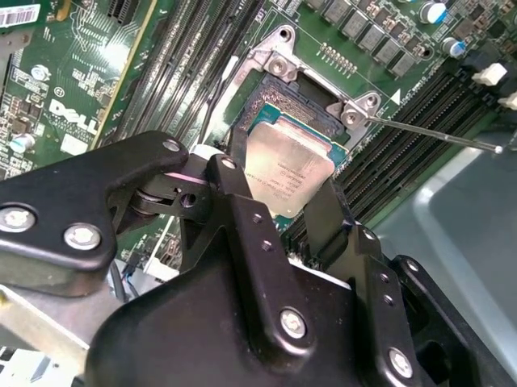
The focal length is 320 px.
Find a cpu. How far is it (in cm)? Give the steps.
Pixel: (295, 165)
Opposite edges: (246, 139), (319, 187)
Span in pixels = sqrt((319 - 246)^2 + (187 - 139)^2) = 87 px
Actual span: about 4.2 cm
Distance = focal length * actual span / span in pixels = 320 * 4.2 / 87 = 15.4 cm
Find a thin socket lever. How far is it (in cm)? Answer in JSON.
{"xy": [436, 133], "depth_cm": 12.4}
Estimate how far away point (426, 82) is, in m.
0.161
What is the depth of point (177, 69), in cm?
15.7
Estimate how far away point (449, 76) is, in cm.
15.5
